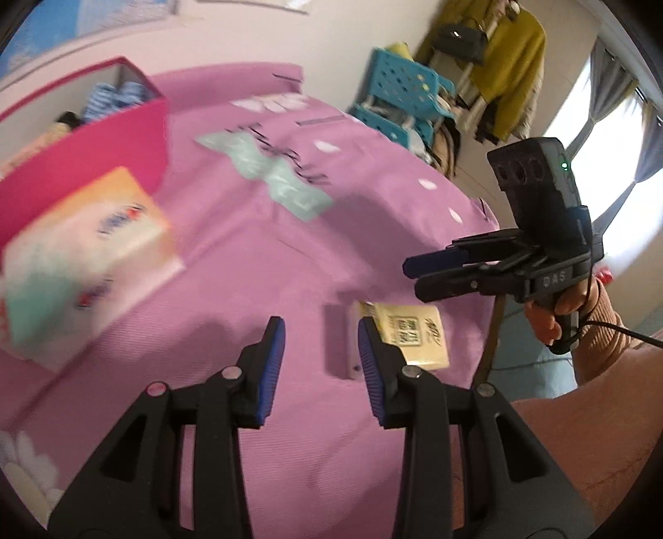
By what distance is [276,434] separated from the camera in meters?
0.12

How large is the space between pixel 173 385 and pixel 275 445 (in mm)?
70

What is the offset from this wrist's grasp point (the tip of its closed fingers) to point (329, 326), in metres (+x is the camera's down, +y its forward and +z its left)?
(0.012, 0.047, -0.006)

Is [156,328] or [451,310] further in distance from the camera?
[451,310]

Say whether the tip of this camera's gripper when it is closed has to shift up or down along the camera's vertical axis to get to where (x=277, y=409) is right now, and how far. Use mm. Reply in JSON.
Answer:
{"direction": "down", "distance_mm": 54}

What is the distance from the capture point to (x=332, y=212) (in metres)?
0.25

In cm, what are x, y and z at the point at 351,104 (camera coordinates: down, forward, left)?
(-52.4, 74.0, -9.9)

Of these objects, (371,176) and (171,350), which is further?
(371,176)

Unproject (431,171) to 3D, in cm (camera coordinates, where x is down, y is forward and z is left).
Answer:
(-15.2, 39.0, -18.9)

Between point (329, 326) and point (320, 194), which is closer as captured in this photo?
point (329, 326)

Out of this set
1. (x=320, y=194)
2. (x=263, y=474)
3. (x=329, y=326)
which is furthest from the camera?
(x=320, y=194)

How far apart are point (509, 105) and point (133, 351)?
1.24 m

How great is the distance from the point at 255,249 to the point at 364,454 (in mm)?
169

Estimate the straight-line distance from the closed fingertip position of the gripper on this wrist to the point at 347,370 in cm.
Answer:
5.3

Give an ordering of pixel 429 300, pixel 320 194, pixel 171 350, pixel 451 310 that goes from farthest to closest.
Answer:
pixel 320 194
pixel 451 310
pixel 429 300
pixel 171 350

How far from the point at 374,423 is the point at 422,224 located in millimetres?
229

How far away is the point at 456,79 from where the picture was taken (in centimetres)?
76.7

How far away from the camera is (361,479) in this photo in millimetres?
117

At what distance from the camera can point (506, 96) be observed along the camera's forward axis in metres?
0.67

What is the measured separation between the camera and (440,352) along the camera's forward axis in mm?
161

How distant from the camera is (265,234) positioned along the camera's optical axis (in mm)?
207

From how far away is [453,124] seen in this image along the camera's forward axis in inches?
40.87

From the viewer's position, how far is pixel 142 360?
120 mm

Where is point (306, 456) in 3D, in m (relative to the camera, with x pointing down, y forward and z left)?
(0.116, 0.119, 0.009)

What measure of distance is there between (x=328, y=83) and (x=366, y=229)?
0.56 m

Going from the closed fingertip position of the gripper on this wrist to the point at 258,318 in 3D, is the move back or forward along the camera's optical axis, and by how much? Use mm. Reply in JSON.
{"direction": "forward", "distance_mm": 34}

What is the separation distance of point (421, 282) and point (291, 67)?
508 millimetres
